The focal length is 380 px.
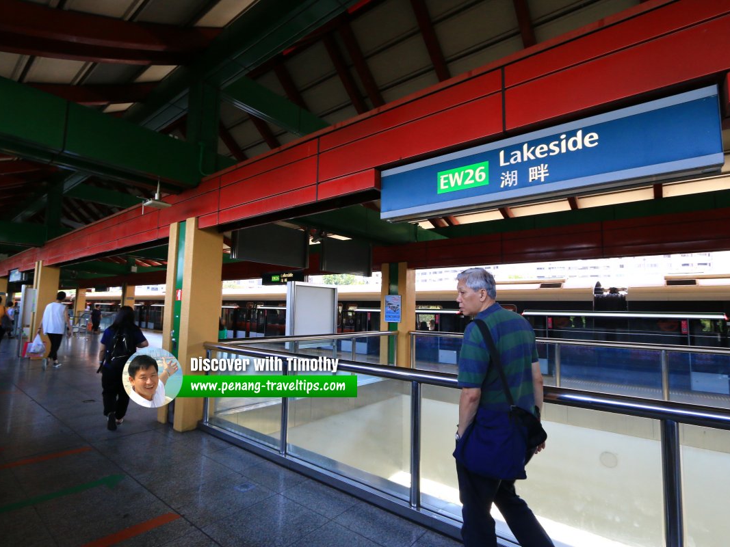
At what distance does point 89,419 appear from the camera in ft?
15.9

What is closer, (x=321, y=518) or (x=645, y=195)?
(x=321, y=518)

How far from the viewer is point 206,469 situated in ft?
11.7

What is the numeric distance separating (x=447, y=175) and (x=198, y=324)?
3827mm

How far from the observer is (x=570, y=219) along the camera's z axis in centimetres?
794

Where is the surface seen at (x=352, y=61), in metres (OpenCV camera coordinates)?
(-0.27, -4.09, 7.41)

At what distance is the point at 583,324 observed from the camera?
11622 millimetres

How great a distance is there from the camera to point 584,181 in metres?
2.23

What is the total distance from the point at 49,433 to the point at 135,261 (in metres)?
16.3

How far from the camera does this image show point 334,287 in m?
8.15

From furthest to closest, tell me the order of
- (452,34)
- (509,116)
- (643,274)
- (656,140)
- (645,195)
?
(643,274) > (645,195) > (452,34) > (509,116) > (656,140)

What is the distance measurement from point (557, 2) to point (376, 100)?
3.16 m

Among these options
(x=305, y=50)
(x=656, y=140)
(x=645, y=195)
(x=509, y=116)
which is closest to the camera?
(x=656, y=140)

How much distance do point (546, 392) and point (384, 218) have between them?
1744mm

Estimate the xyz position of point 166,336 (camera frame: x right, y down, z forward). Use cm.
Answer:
(-278, 88, 523)

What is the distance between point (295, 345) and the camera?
6074 mm

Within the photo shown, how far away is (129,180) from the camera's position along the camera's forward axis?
5.06 meters

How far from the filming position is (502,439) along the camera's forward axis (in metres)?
1.85

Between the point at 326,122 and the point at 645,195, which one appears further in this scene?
the point at 645,195

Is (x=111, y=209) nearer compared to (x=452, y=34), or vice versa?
(x=452, y=34)

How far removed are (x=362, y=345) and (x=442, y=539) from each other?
5093 millimetres

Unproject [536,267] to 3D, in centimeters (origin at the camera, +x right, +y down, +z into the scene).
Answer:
(997, -38, 2293)

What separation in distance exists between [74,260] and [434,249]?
29.6 feet
